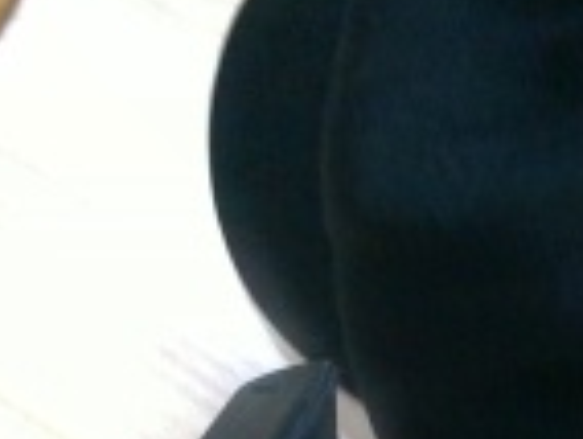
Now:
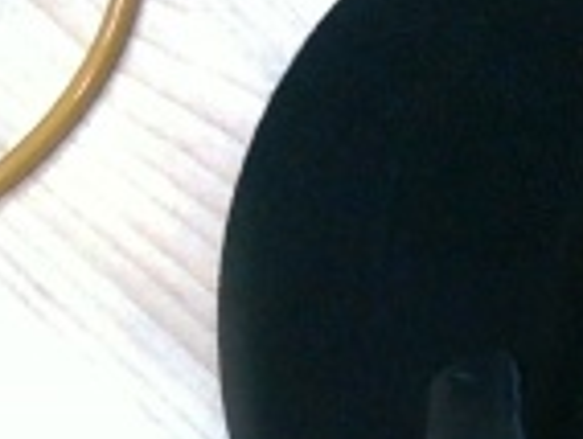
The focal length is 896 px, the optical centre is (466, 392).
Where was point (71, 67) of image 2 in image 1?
out of view
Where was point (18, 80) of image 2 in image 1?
out of view
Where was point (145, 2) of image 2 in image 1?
out of view
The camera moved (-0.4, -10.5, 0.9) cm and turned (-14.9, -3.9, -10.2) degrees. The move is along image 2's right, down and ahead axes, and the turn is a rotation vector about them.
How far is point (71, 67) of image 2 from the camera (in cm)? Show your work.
Match in image 1: out of view, so can't triangulate
Depth ≈ 20.0 cm
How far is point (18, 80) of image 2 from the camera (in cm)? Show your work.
Match in image 1: out of view, so can't triangulate
Depth ≈ 19.9 cm
